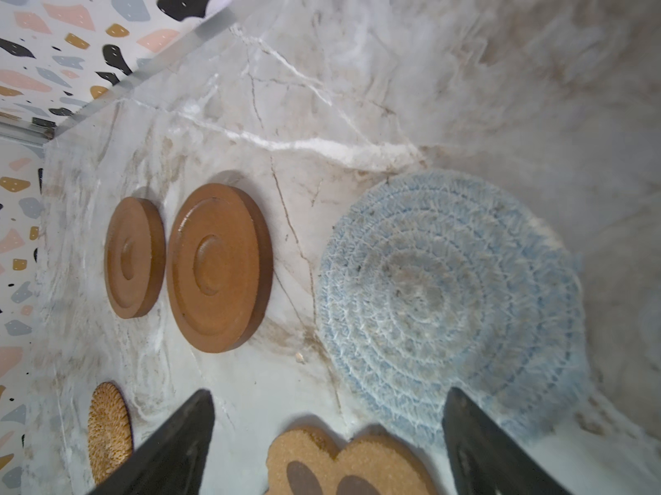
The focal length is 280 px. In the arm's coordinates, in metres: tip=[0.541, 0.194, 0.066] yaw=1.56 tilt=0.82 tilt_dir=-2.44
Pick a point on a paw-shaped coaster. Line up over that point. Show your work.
Paw-shaped coaster: pixel (374, 468)
Going straight down, the gripper lands at: (376, 375)
Gap right in the image ≈ -0.002 m
Gap up in the image ≈ -0.037 m
Image right, in the arm's axes = (cos(yaw), sin(yaw)) = (cos(1.56), sin(1.56)) = (0.011, 1.000)
Image up, in the arm's axes = (-sin(yaw), cos(yaw)) = (-1.000, 0.011)
Move = gap right · image right + gap up · image up = -0.002 · (0.011, 1.000) + (-0.037) · (-1.000, 0.011) = (0.037, -0.002) m
Goal = tip + move = (0.541, 0.194) + (0.037, -0.002) = (0.578, 0.192) m
Distance to move = √(0.037² + (-0.002)²) = 0.037 m
Lined up to begin with (within 0.02 m)? 0.037 ≥ 0.02, so no
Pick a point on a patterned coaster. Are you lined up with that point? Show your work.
Patterned coaster: pixel (109, 420)
Going straight down, the gripper lands at: (376, 375)
Gap right in the image ≈ -0.298 m
Gap up in the image ≈ -0.093 m
Image right, in the arm's axes = (cos(yaw), sin(yaw)) = (cos(1.56), sin(1.56)) = (0.011, 1.000)
Image up, in the arm's axes = (-sin(yaw), cos(yaw)) = (-1.000, 0.011)
Move = gap right · image right + gap up · image up = -0.298 · (0.011, 1.000) + (-0.093) · (-1.000, 0.011) = (0.090, -0.299) m
Goal = tip + move = (0.541, 0.194) + (0.090, -0.299) = (0.631, -0.105) m
Distance to move = √(0.090² + (-0.299)²) = 0.312 m
Lined up (within 0.02 m)? 0.312 ≥ 0.02, so no
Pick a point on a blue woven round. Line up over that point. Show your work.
Blue woven round: pixel (448, 296)
Going straight down, the gripper lands at: (376, 375)
Gap right in the image ≈ 0.033 m
Gap up in the image ≈ 0.034 m
Image right, in the arm's axes = (cos(yaw), sin(yaw)) = (cos(1.56), sin(1.56)) = (0.011, 1.000)
Image up, in the arm's axes = (-sin(yaw), cos(yaw)) = (-1.000, 0.011)
Move = gap right · image right + gap up · image up = 0.033 · (0.011, 1.000) + 0.034 · (-1.000, 0.011) = (-0.034, 0.033) m
Goal = tip + move = (0.541, 0.194) + (-0.034, 0.033) = (0.507, 0.227) m
Distance to move = √((-0.034)² + 0.033²) = 0.047 m
Lined up to begin with (within 0.02 m)? 0.047 ≥ 0.02, so no
